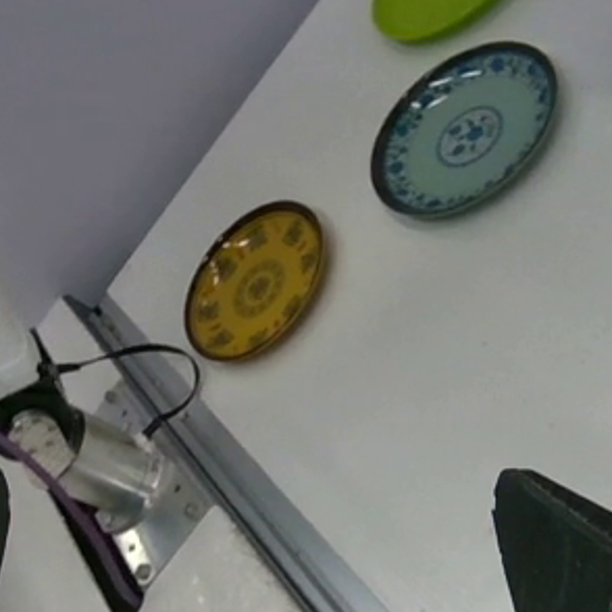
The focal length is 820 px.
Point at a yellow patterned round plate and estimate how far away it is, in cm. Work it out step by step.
Position in the image: (255, 288)
Endpoints: (194, 345), (317, 221)
Size in pixels = √((317 - 194)² + (345 - 221)²) = 175 px
Physical size ≈ 14.7 cm
Distance from the camera = focal length × physical size / size in pixels = 820 × 14.7 / 175 = 68.9 cm
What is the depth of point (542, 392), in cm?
47.2
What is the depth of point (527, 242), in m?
0.524
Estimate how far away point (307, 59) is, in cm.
79.2
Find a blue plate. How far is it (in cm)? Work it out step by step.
Position in the image: (467, 128)
Endpoints: (377, 189), (554, 72)
Size in pixels = √((554 - 377)² + (189 - 72)²) = 212 px
Physical size ≈ 14.6 cm
Distance from the camera = focal length × physical size / size in pixels = 820 × 14.6 / 212 = 56.5 cm
